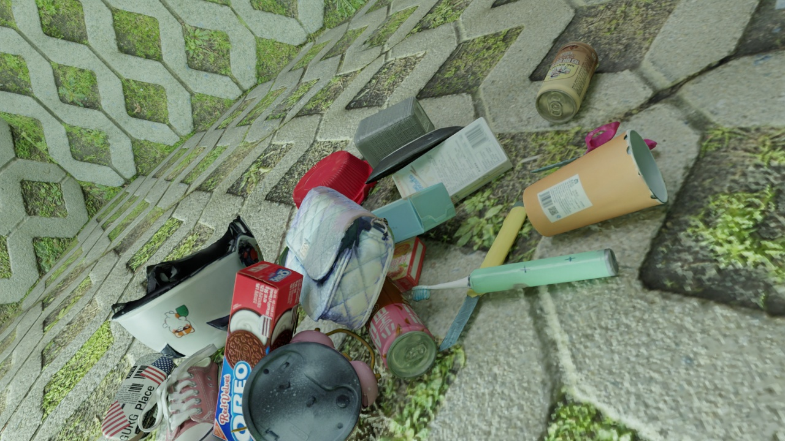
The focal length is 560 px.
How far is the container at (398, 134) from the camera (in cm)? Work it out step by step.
Opposite edges: (358, 150), (423, 109)
Physical size parallel to the image plane ≈ 13.7 cm
Size in the image = √((423 − 358)² + (150 − 109)²) = 77 px
Depth = focal length × physical size ÷ size in the image = 560 × 13.7 ÷ 77 = 99.6 cm
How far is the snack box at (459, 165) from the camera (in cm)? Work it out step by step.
Opposite edges: (402, 197), (496, 137)
Physical size parallel to the image plane ≈ 15.7 cm
Size in the image = √((496 − 402)² + (197 − 137)²) = 112 px
Depth = focal length × physical size ÷ size in the image = 560 × 15.7 ÷ 112 = 78.5 cm
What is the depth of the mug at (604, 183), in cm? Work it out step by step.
Opposite edges: (524, 207), (656, 163)
Physical size parallel to the image plane ≈ 14.1 cm
Size in the image = √((656 − 524)² + (207 − 163)²) = 139 px
Depth = focal length × physical size ÷ size in the image = 560 × 14.1 ÷ 139 = 56.8 cm
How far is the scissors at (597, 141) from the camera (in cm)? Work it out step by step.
Opposite edges: (531, 171), (655, 146)
Physical size parallel to the image plane ≈ 13.6 cm
Size in the image = √((655 − 531)² + (171 − 146)²) = 126 px
Depth = focal length × physical size ÷ size in the image = 560 × 13.6 ÷ 126 = 60.4 cm
